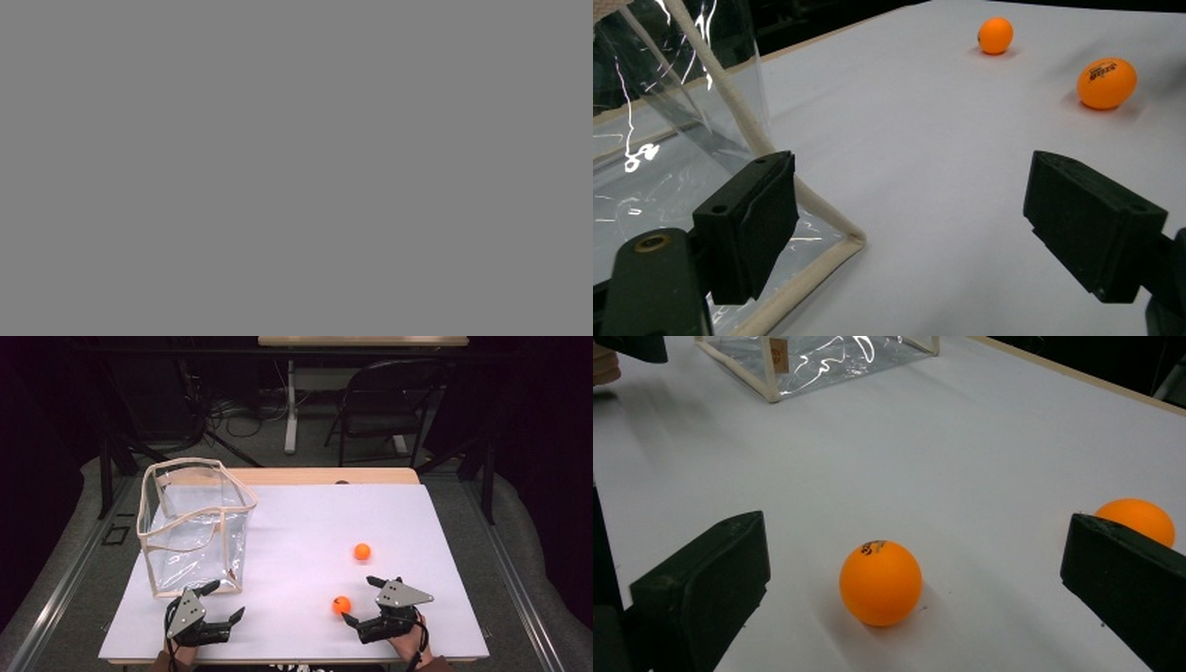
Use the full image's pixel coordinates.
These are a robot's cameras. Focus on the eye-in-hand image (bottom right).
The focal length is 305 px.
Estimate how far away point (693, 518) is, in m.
0.194
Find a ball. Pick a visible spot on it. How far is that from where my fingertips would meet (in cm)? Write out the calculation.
Where the fingertips would meet: at (913, 527), depth ≈ 11.2 cm
Ball: at (880, 583), depth ≈ 13.2 cm
Ahead = object depth − fingertip depth = 13.2 − 11.2 = 2.0 cm
Right of the fingertips ≈ -1.2 cm
Down from the fingertips ≈ 2.6 cm
Straight-line distance = √(ahead² + right² + down²) = √(2.0² + (-1.2)² + 2.6²) = 3.5 cm
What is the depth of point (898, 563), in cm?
13.6
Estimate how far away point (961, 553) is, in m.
0.188
